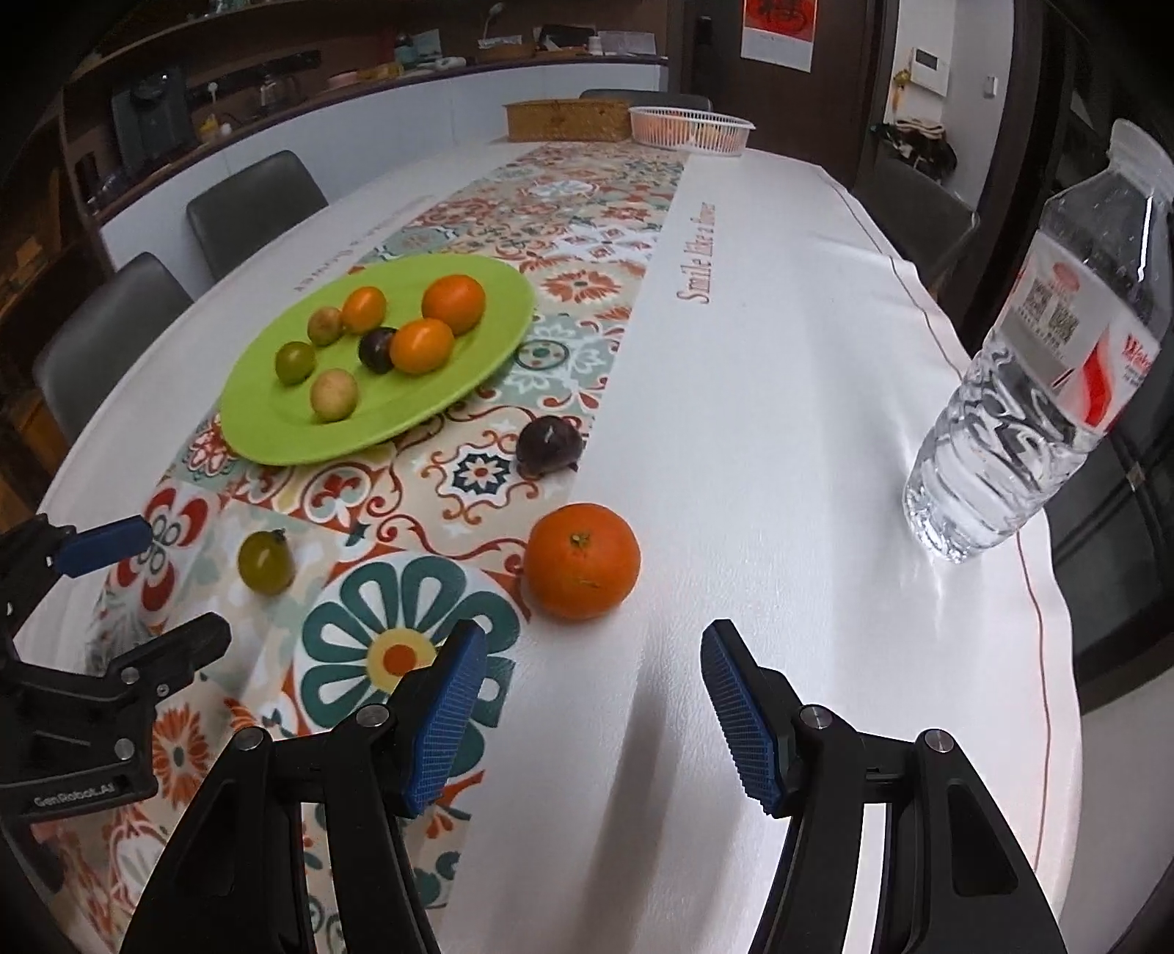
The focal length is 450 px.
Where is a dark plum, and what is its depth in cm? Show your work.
Position in the image: (549, 445)
Opposite edges: (515, 455), (581, 433)
Apparent size = √((581 − 515)² + (455 − 433)²) = 70 px
Actual size ≈ 3.0 cm
Distance = focal length × actual size / apparent size = 450 × 3.0 / 70 = 19.3 cm
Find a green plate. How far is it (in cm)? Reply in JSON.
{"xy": [470, 375], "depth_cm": 21.0}
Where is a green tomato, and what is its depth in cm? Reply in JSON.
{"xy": [266, 562], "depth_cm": 15.0}
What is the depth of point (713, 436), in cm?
21.3
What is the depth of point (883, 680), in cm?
14.3
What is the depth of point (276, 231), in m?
0.74
